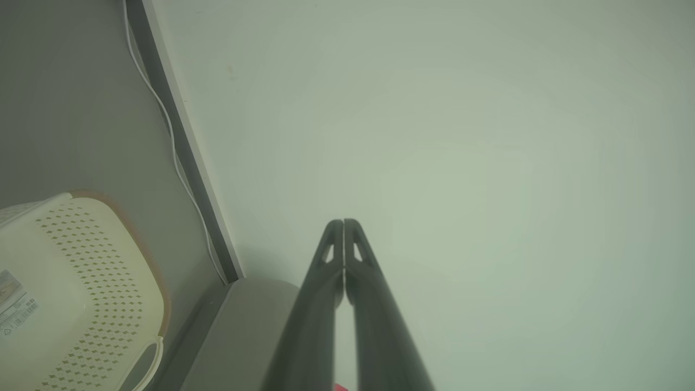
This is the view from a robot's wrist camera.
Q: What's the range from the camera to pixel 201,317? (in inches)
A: ~28.2 in
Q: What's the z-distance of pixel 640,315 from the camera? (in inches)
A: ~36.4 in
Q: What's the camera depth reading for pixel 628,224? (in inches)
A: ~29.8 in
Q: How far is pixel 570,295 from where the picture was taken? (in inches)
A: ~35.5 in
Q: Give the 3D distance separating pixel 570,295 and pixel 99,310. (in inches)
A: ~52.1 in
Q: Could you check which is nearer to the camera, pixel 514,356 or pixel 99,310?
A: Pixel 99,310
